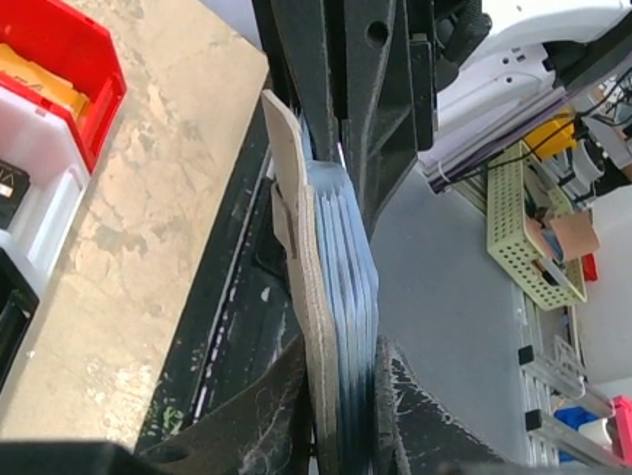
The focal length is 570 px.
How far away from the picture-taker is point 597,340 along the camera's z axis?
2.857 metres

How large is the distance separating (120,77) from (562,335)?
9.449 feet

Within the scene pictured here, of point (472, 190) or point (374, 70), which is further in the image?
point (472, 190)

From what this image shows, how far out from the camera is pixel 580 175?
1.414 m

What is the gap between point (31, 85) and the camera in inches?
20.78

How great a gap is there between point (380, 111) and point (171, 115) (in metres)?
0.459

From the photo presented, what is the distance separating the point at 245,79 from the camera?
0.761m

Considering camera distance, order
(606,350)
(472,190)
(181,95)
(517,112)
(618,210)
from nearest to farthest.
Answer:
(181,95) < (517,112) < (472,190) < (606,350) < (618,210)

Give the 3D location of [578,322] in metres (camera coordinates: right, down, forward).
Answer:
(1.467, 0.476, 3.011)

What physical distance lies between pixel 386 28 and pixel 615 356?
3.014 m

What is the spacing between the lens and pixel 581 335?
2957 millimetres

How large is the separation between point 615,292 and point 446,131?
2.786 metres

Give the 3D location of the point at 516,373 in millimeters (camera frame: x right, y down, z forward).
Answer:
(314, 214, 857)

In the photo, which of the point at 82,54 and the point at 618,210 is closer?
the point at 82,54

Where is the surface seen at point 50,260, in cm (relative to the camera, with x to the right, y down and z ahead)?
(-19.5, 1.7, 43.9)

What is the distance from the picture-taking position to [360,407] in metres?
0.109

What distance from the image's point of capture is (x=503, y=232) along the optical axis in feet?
3.145

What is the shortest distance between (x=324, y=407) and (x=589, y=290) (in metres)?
3.346

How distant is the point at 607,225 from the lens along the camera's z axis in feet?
10.388

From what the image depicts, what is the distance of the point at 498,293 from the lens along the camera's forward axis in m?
0.940

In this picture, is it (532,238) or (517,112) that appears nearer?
(517,112)

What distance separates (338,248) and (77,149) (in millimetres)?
412

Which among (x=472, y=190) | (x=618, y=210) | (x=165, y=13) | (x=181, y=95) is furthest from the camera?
(x=618, y=210)
